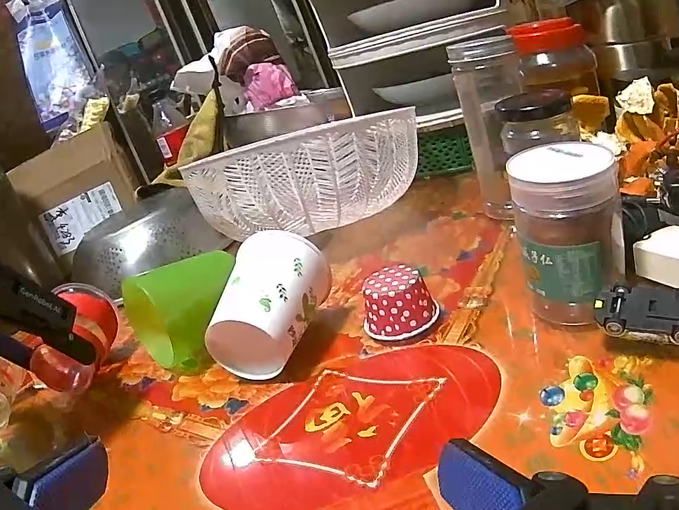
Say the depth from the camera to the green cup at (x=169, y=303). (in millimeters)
348
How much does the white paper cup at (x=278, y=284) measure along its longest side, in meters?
0.096
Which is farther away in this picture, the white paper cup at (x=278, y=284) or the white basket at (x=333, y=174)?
white basket
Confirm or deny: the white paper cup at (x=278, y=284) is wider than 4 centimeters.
yes
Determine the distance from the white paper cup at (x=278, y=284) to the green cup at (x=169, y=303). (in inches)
3.2
